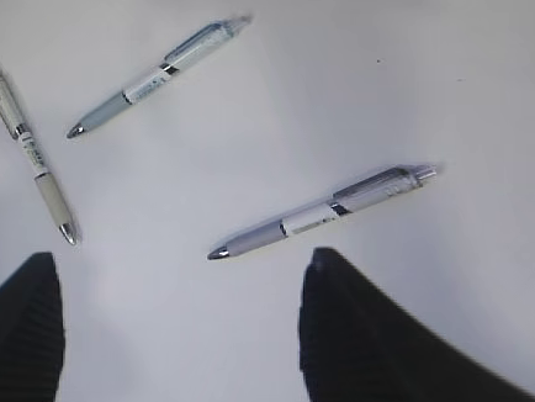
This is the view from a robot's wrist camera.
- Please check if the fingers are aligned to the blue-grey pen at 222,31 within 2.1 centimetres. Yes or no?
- no
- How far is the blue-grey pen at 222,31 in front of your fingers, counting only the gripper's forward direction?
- 283 millimetres along the approach axis.
